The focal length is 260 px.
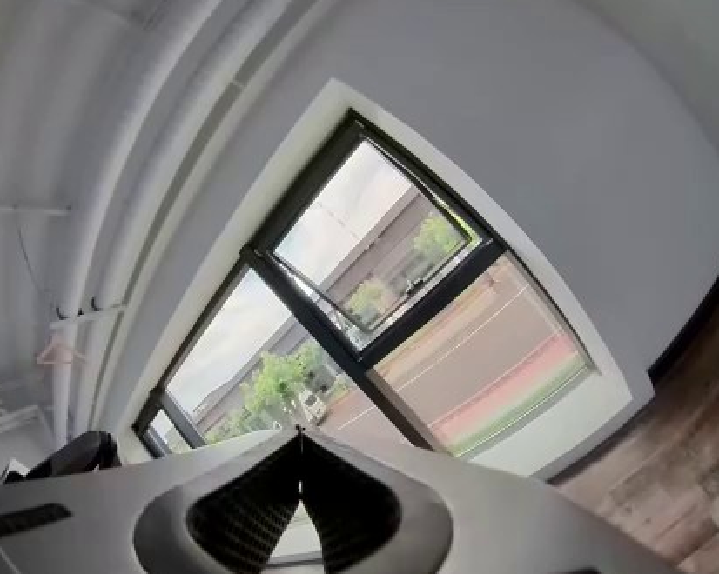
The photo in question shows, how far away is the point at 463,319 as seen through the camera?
1254 mm

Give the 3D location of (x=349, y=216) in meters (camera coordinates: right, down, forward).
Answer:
(-0.047, -0.365, 1.345)

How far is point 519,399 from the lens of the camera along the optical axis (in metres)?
1.249

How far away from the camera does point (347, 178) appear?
4.238ft

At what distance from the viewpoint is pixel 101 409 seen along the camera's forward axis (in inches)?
59.58

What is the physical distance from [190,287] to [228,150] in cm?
67.6

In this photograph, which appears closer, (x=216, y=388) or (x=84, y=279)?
(x=84, y=279)

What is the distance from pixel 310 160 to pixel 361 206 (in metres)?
0.337

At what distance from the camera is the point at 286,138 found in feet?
2.961

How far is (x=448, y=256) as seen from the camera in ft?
4.540

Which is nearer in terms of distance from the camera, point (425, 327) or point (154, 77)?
point (154, 77)

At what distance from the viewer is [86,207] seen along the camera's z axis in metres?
0.589

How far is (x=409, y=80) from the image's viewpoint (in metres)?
0.792

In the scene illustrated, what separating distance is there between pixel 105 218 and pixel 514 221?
1.478m

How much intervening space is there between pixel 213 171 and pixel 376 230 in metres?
0.861

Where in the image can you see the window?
(408, 293)

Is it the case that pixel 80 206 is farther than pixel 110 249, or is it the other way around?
pixel 110 249

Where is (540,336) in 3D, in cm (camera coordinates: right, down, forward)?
(89.1, 22.8, 119.9)
